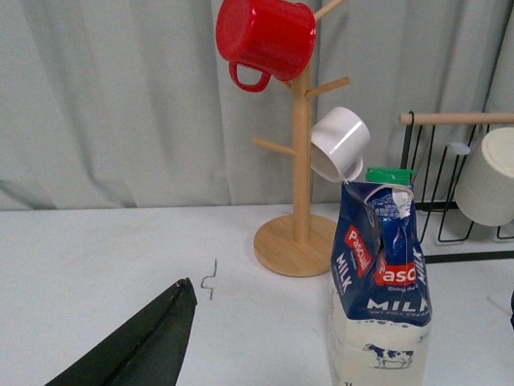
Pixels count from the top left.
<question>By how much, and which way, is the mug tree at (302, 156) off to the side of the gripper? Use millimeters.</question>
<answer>18 millimeters left</answer>
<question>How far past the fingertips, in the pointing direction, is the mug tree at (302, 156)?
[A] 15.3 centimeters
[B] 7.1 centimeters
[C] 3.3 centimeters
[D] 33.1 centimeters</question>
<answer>D</answer>
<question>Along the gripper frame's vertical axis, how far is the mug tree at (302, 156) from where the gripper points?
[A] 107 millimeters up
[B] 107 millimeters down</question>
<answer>B</answer>
